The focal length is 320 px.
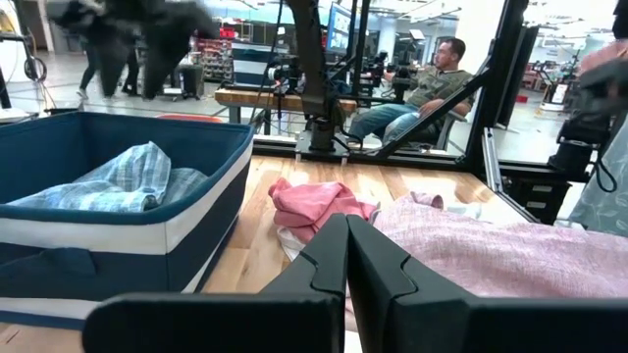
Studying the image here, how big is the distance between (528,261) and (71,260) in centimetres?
38.6

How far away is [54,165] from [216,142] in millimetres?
211

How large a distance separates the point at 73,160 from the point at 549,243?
597mm

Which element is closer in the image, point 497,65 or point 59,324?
point 59,324

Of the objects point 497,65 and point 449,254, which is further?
point 497,65

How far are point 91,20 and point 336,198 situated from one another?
1.125 ft

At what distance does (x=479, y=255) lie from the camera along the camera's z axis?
0.30 metres

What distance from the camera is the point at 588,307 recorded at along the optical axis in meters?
0.04

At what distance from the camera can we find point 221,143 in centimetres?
46.2

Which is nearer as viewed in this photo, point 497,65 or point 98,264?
point 98,264

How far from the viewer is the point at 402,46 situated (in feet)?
10.72

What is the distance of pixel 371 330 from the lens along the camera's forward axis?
0.07 m

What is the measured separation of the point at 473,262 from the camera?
0.30 metres

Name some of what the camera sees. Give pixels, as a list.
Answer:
- seated person (423,87)

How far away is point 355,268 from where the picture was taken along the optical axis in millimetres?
86

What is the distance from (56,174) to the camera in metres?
0.42

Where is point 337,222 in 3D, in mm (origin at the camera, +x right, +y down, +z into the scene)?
(6, 13, 97)

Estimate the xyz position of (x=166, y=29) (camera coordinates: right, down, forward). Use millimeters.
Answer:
(-161, -161, 340)
